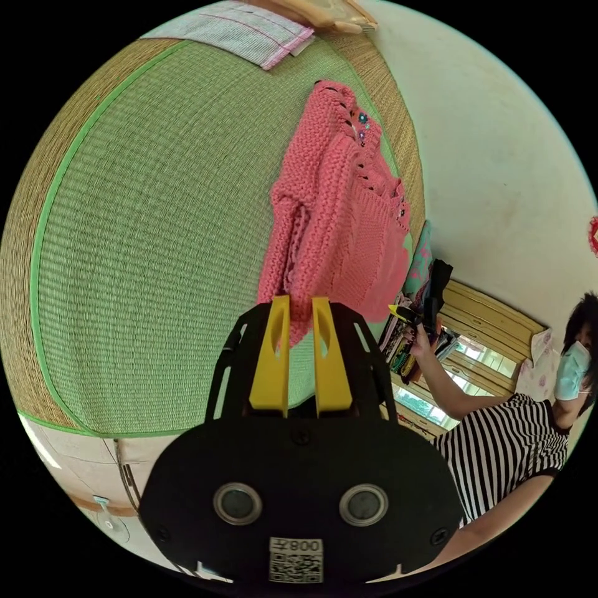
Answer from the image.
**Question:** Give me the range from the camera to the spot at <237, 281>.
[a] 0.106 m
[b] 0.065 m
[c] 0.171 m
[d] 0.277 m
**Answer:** [c] 0.171 m

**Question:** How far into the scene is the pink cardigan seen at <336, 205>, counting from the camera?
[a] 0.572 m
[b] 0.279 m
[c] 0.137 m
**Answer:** [c] 0.137 m

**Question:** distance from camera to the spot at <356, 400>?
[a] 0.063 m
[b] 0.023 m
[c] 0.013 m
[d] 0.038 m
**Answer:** [a] 0.063 m

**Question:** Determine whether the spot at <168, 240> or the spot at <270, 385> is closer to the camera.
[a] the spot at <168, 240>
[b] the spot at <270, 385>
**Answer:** [b] the spot at <270, 385>

